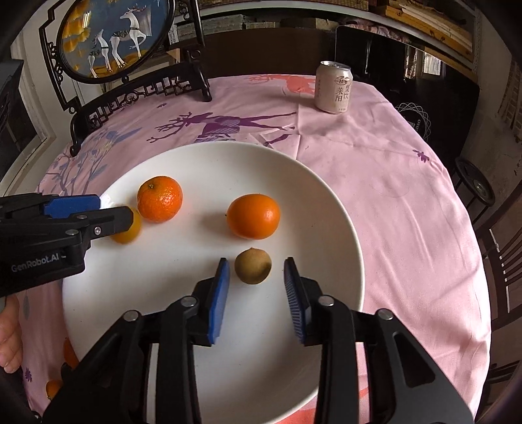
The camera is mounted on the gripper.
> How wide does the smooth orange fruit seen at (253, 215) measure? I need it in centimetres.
4.0 centimetres
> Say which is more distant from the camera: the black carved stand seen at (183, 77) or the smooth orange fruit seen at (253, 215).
the black carved stand
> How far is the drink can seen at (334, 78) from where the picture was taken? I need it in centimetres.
25.4 centimetres
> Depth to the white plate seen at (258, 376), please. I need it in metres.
0.097 metres
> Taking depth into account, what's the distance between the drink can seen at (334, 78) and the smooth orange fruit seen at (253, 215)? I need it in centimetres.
27.7 centimetres
